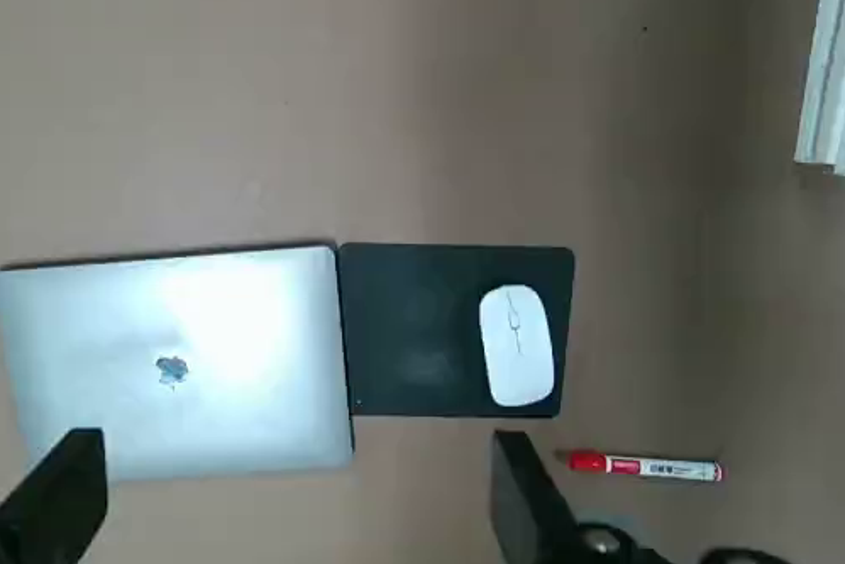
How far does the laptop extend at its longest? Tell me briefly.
Roughly 307 mm at its longest.
